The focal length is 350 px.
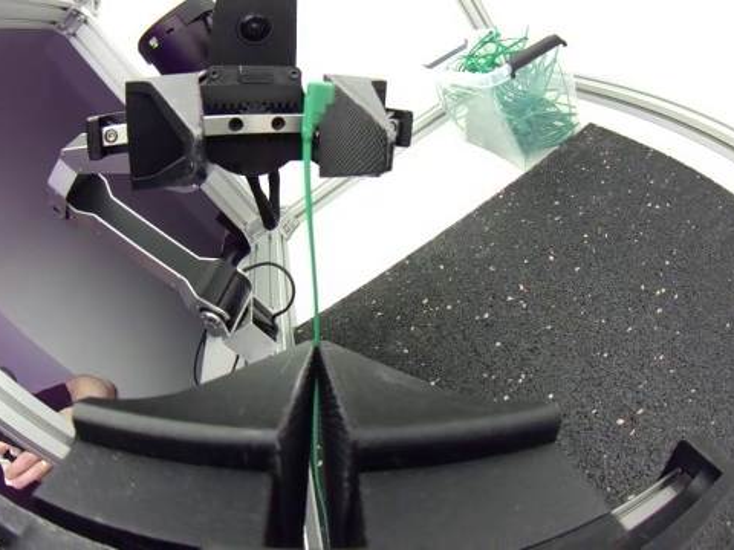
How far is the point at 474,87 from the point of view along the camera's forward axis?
1.284ft

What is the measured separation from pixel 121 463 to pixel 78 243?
6.179ft

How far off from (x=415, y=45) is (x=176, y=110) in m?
0.752

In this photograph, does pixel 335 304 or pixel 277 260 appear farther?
pixel 277 260

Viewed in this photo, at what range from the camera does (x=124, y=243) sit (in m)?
0.356

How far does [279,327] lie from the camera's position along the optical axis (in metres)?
0.499

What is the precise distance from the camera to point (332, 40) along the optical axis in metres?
0.623

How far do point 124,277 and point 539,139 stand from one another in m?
1.871

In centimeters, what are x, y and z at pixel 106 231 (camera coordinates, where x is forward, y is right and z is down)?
(34.4, -32.4, -5.2)

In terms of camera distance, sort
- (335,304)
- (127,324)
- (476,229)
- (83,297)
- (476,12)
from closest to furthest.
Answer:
(476,229), (335,304), (476,12), (83,297), (127,324)

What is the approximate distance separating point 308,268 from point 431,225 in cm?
24.8

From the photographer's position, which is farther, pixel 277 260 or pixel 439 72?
pixel 277 260

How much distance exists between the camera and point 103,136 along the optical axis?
11.3 centimetres

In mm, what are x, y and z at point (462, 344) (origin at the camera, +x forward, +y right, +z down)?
(353, 102, 73)

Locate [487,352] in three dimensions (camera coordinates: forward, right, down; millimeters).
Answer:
(330, 122, 77)

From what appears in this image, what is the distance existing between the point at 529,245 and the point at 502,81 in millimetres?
202

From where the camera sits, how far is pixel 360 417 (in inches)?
1.97

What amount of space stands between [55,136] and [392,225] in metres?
2.216

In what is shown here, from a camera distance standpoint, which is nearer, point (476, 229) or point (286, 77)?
point (286, 77)

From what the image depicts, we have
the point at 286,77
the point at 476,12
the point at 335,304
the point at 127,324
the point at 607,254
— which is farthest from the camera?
the point at 127,324

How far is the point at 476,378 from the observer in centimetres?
31.8

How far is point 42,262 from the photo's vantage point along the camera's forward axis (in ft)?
3.338

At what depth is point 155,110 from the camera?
112 mm
